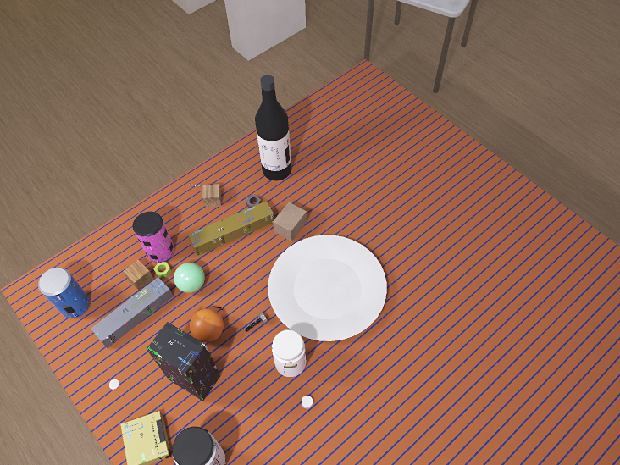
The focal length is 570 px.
From point (357, 423), how far is the nut at pixel (160, 267) (cm)?
They're about 56 centimeters apart.
What's the camera depth reading for point (611, 451) (cm)?
Its depth is about 108 centimeters.
Checking: how far is the box at pixel (132, 312) from the jar at pixel (289, 353) (cm)?
My estimate is 37 centimeters.
Depth reading at the jar at pixel (289, 353) (cm)?
The jar at pixel (289, 353) sits about 109 centimeters away.
camera to the box at pixel (132, 312) distance pls
In cm, please.
Somewhere near 122 centimeters.
